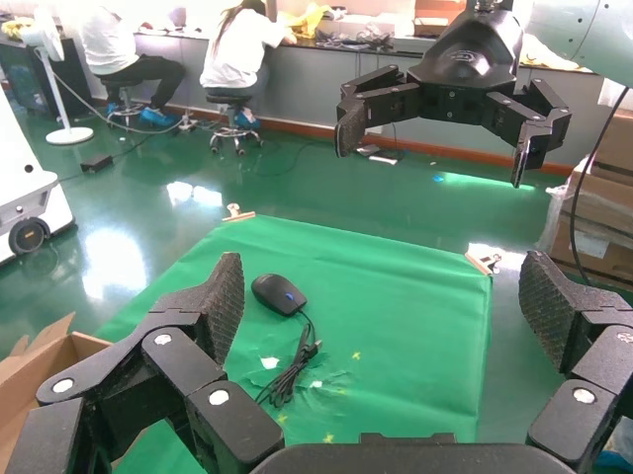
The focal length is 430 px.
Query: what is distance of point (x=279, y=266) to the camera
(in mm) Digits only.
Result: 845
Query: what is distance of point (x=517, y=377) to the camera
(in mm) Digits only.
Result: 1583
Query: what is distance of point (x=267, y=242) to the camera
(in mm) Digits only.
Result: 913
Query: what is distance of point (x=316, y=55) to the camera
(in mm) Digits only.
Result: 3366
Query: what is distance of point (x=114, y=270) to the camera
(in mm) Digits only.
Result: 2228
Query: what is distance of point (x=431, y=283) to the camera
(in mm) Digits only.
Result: 787
